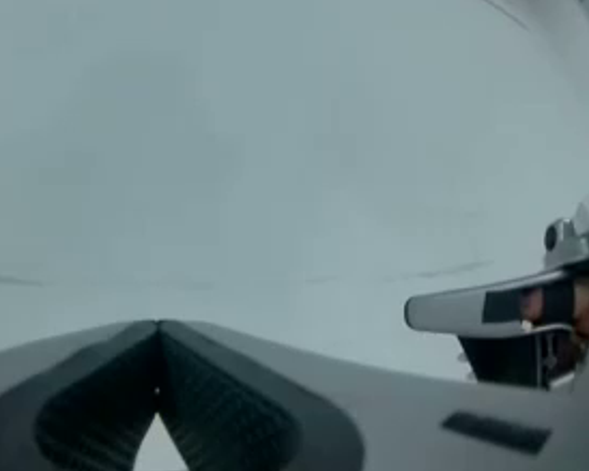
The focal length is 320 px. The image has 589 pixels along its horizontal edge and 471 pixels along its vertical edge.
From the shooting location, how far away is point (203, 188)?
45.5cm

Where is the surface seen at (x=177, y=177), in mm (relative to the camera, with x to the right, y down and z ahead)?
(-162, -80, 436)

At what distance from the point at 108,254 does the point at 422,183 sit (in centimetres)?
61.6

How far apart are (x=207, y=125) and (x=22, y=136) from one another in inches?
11.17

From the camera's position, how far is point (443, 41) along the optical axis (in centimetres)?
93.5

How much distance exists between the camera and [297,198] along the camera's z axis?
0.538 metres

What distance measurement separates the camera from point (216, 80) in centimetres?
49.6

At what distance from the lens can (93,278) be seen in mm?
358

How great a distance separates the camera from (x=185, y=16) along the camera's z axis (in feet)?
1.598

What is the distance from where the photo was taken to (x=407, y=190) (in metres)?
0.680

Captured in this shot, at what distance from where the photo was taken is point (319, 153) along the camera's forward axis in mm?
578

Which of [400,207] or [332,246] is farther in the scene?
[400,207]

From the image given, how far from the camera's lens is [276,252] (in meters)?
0.502

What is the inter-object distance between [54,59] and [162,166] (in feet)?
0.831

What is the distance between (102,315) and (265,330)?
226mm

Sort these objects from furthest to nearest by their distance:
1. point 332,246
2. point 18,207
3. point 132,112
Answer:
point 332,246 > point 132,112 > point 18,207

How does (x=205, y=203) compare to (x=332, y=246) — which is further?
(x=332, y=246)

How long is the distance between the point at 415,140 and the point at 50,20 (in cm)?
76.9

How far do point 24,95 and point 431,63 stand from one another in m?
0.970

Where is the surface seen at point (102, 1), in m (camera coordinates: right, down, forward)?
(-0.307, -0.416, 0.403)

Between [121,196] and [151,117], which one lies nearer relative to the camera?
[121,196]

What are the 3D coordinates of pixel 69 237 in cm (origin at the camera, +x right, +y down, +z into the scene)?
(-27.7, 1.4, 34.6)

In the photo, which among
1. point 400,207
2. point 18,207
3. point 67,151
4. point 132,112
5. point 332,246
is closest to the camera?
point 18,207
